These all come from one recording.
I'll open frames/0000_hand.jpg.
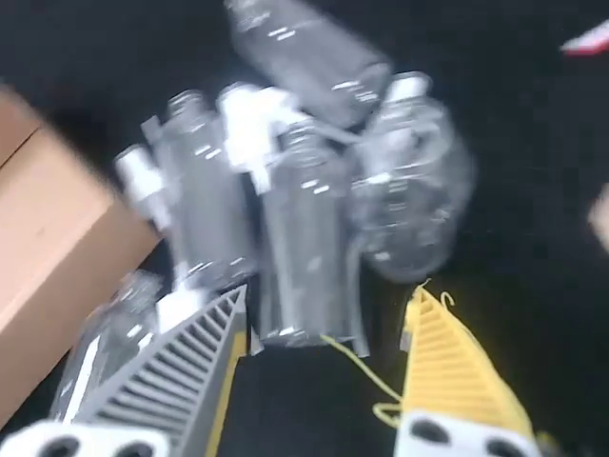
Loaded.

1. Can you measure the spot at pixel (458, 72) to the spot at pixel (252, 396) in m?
0.212 metres
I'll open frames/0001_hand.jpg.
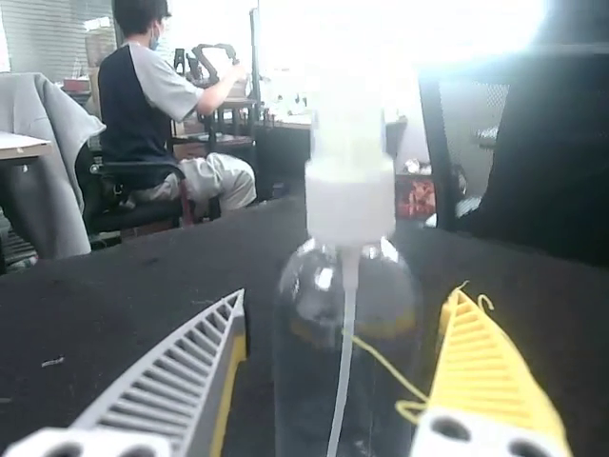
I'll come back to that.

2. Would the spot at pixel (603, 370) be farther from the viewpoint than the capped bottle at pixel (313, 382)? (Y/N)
Y
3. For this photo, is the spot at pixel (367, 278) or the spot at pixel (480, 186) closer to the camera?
the spot at pixel (367, 278)
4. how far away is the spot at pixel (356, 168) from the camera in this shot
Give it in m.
0.097 metres
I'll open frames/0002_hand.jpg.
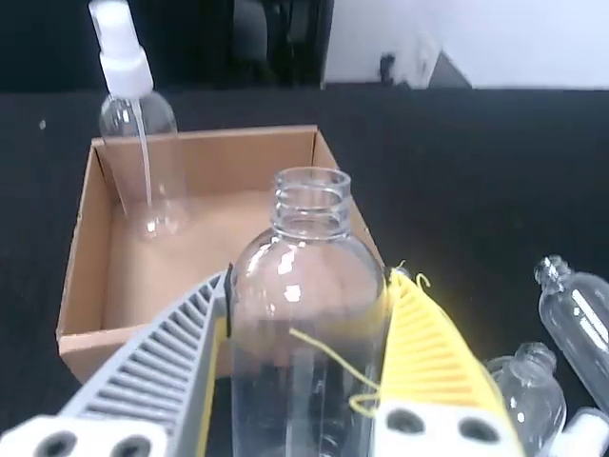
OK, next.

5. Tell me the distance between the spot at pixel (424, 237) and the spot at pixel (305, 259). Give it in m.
0.252 metres
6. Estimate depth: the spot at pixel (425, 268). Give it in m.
0.316 metres
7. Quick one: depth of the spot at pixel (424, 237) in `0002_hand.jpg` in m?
0.341 metres
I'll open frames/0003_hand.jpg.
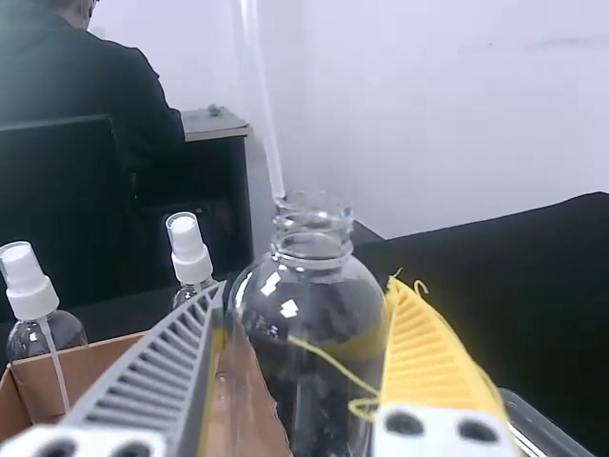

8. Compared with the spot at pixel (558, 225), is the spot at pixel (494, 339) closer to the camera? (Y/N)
Y
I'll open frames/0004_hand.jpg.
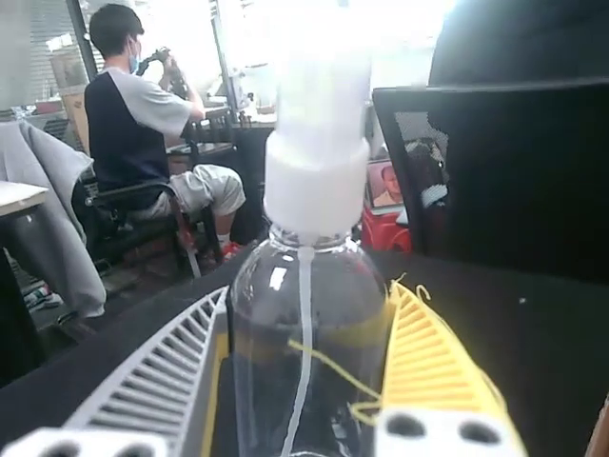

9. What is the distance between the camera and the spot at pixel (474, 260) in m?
0.684 metres
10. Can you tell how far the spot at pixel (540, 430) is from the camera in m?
0.280 metres
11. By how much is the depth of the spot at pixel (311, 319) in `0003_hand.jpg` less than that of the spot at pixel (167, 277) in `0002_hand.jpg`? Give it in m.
0.187 metres
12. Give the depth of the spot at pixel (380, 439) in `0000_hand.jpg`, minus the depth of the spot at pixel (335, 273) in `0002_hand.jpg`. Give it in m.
0.093 metres
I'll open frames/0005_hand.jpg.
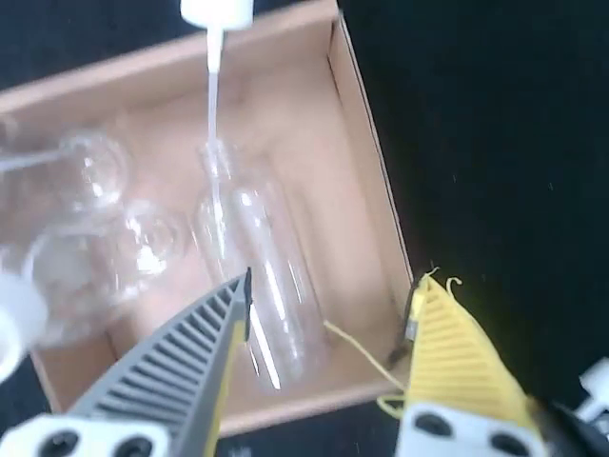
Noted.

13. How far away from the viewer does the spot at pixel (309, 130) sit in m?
0.208 metres
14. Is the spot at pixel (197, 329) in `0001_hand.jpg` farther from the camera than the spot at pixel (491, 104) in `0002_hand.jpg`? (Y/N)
N
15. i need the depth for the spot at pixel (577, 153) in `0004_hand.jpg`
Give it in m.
0.487 metres
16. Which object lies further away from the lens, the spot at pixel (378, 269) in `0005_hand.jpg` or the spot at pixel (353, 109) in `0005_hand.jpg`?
the spot at pixel (378, 269) in `0005_hand.jpg`
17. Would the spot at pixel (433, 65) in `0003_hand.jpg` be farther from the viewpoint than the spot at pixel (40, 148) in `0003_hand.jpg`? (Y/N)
Y
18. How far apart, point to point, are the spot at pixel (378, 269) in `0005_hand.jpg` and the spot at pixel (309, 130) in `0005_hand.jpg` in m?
0.076 metres
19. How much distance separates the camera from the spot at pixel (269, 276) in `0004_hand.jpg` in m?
0.105 metres
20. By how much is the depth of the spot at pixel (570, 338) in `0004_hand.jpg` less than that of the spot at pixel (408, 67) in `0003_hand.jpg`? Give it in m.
0.550 metres
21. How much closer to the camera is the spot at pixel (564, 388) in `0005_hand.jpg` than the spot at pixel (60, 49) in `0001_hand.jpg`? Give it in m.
2.287 metres
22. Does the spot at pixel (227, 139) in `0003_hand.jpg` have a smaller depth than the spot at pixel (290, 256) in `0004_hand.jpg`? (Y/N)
N
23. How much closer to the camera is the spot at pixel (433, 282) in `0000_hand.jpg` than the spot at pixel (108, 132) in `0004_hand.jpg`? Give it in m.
1.435 metres
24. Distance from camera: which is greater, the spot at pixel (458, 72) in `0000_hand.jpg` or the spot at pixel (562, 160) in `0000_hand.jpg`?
the spot at pixel (458, 72) in `0000_hand.jpg`
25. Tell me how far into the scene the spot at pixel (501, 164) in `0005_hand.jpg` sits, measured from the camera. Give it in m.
0.214 metres
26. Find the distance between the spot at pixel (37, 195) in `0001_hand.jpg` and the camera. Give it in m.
1.562 metres
